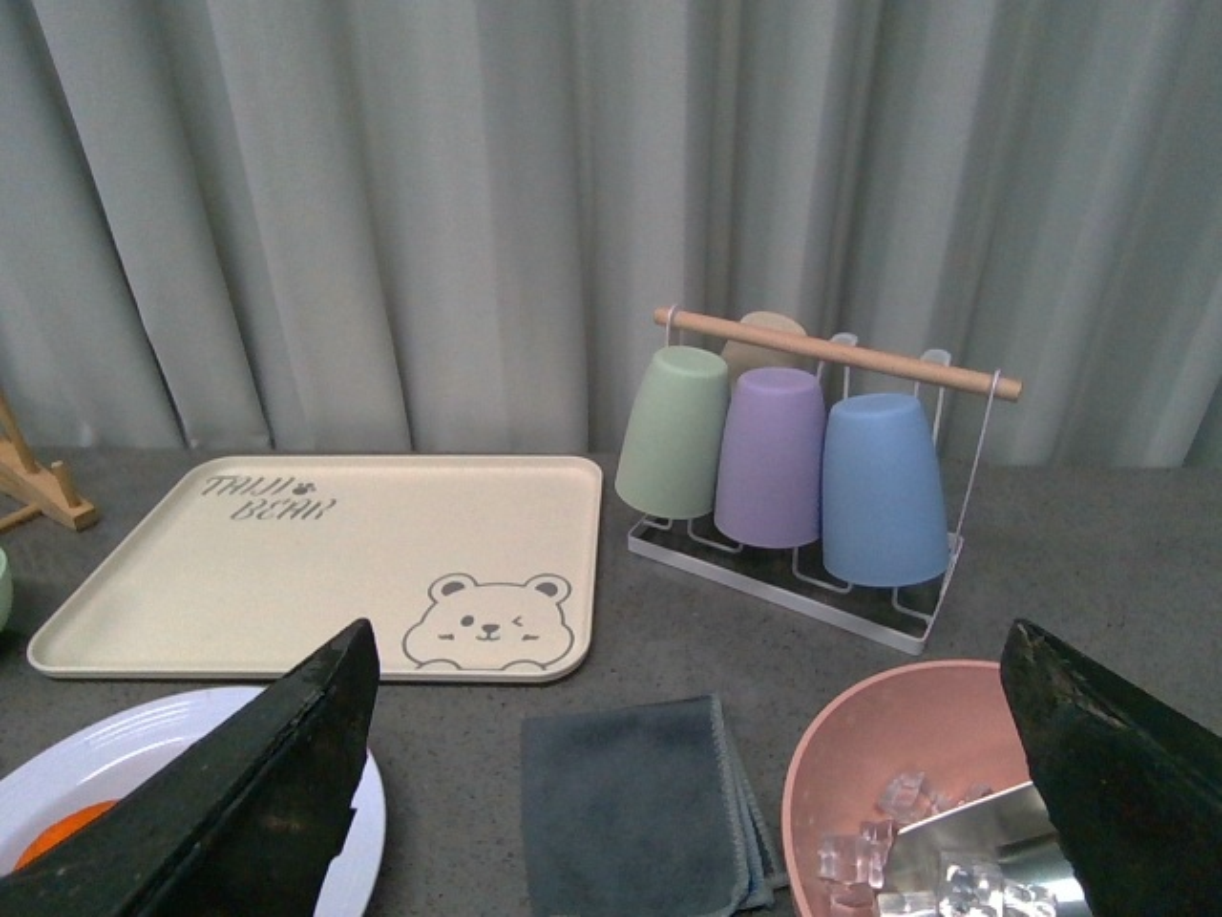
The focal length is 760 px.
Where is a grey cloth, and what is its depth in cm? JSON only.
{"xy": [642, 822], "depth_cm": 39.5}
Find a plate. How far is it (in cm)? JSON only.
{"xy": [117, 753], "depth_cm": 41.4}
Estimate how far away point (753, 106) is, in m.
0.623
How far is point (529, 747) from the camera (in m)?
0.437
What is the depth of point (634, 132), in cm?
61.0
